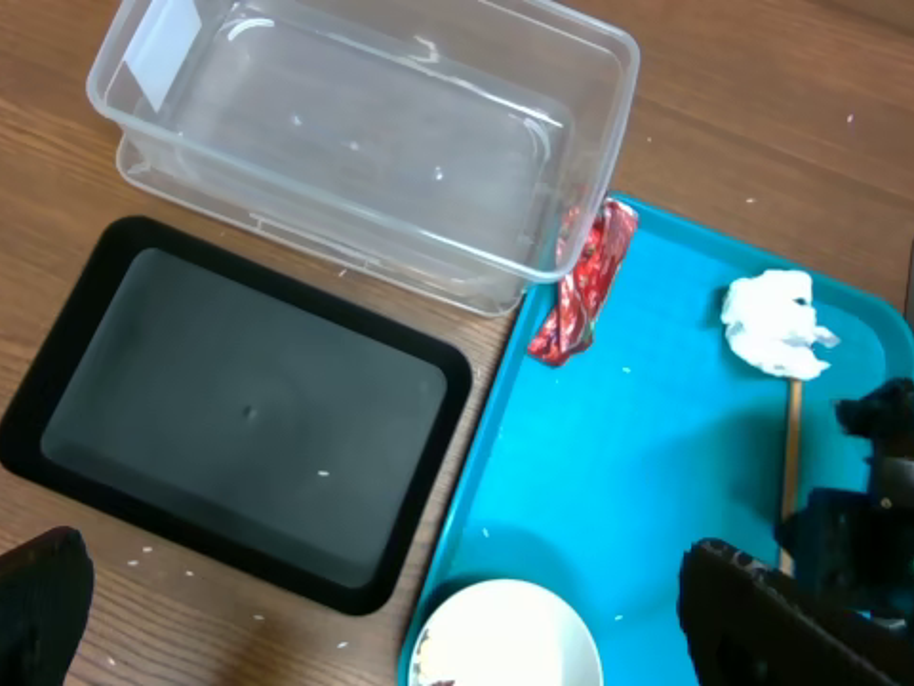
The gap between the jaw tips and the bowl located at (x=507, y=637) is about 14 inches.
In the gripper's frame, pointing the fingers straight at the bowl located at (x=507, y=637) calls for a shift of 3 inches right and 11 inches down.
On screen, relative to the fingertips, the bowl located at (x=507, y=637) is lower.
